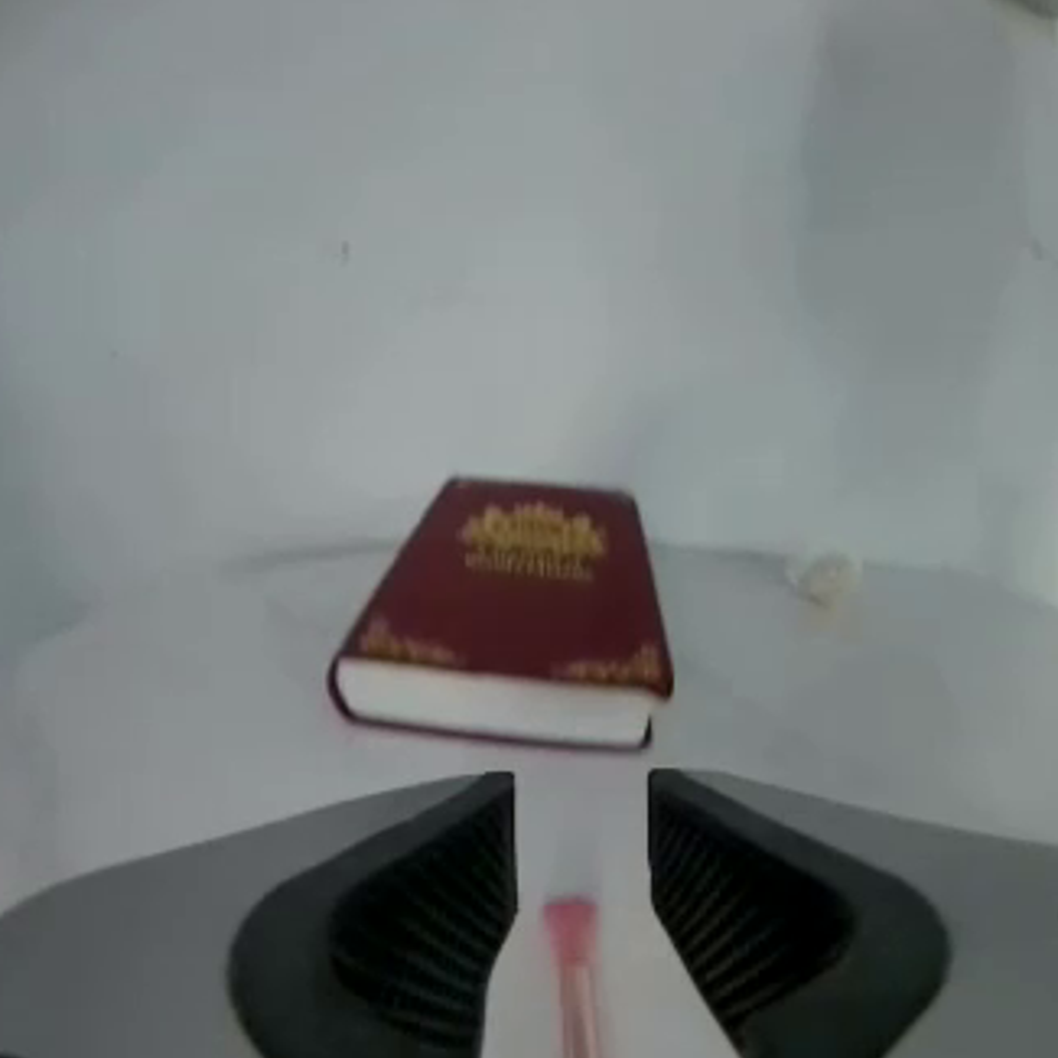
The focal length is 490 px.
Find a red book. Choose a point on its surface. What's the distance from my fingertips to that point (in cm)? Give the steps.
Where the fingertips would meet: pixel (610, 764), depth ≈ 11.0 cm
Red book: pixel (502, 613), depth ≈ 24.7 cm
Forward = object depth - fingertip depth = 24.7 - 11.0 = 13.7 cm
Right of the fingertips ≈ -4.6 cm
Down from the fingertips ≈ -1.5 cm
Distance = sqrt(forward^2 + right^2 + down^2) = sqrt(13.7^2 + (-4.6)^2 + (-1.5)^2) = 14.5 cm
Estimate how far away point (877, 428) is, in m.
0.38
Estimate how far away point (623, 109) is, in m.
0.27
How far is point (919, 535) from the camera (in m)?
0.42
